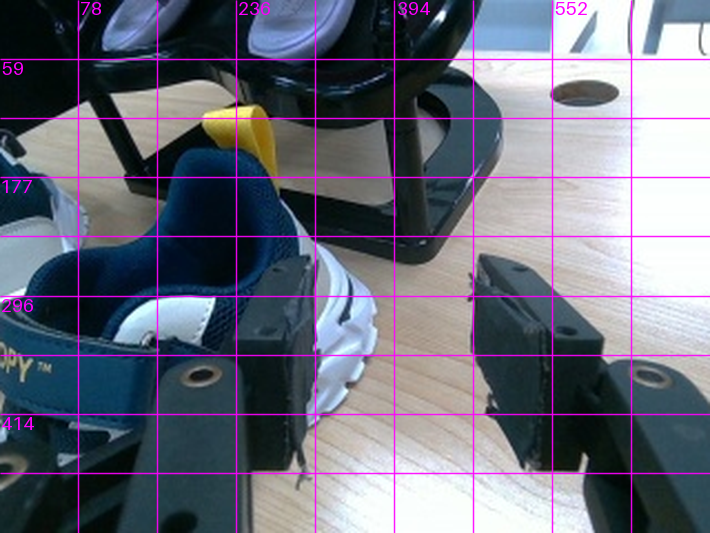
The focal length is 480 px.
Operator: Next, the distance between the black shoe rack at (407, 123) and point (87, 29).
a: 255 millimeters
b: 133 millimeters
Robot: a
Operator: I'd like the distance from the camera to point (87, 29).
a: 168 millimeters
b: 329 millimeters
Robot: b
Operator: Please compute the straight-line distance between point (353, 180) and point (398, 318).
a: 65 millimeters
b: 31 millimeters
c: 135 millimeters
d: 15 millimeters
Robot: c
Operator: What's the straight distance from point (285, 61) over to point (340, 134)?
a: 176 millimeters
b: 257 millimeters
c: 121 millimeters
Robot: a
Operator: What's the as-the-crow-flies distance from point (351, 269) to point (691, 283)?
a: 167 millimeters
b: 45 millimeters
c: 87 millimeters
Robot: a
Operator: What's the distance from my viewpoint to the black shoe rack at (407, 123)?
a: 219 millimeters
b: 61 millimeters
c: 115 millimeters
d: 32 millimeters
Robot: a
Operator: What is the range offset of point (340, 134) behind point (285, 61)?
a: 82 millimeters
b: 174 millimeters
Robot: b
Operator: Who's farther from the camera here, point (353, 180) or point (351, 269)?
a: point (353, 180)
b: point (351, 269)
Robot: a
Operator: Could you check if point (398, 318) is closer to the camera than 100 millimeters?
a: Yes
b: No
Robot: b
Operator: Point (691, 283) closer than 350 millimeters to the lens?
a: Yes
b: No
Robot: a
